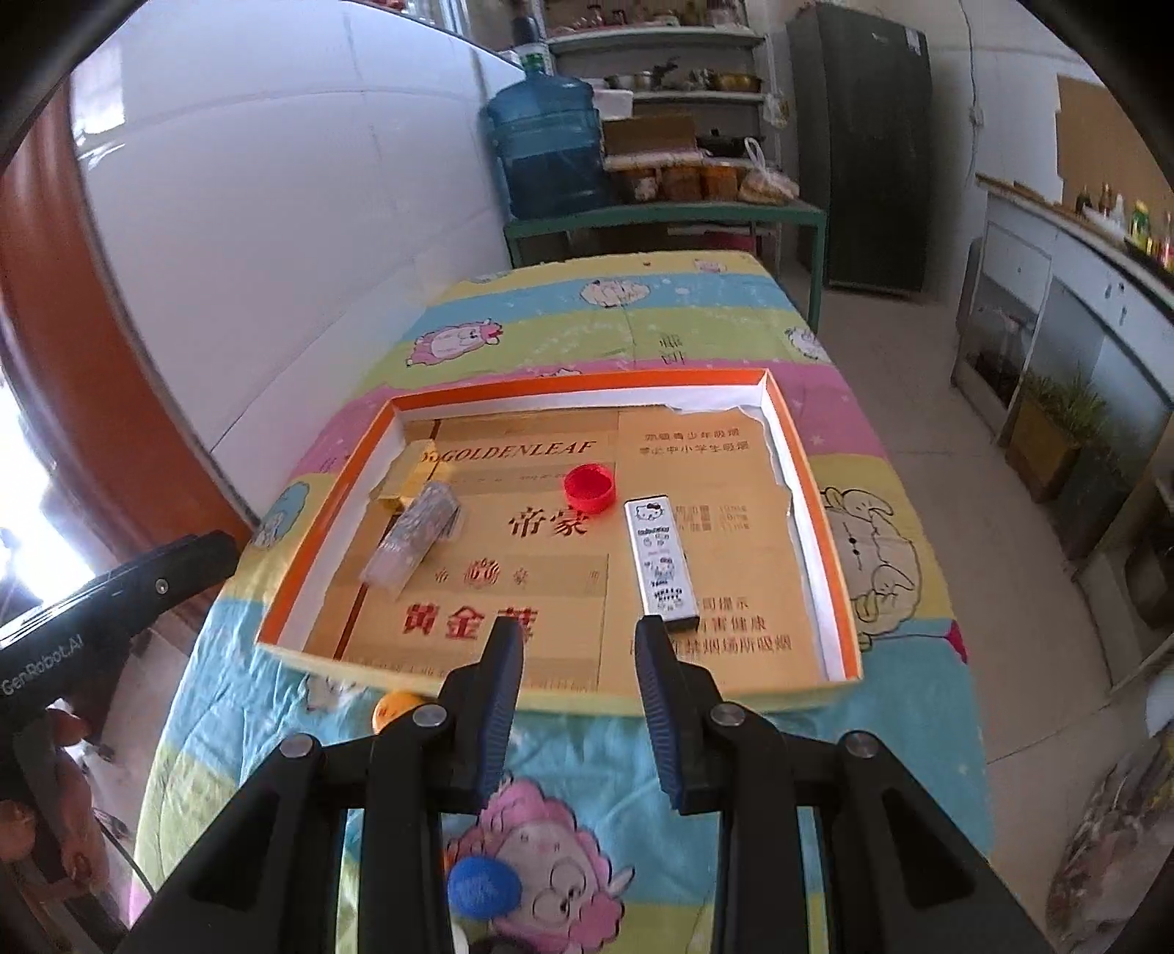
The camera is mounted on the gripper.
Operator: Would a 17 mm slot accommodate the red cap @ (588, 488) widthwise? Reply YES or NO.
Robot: NO
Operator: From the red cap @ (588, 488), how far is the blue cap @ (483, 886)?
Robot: roughly 220 mm
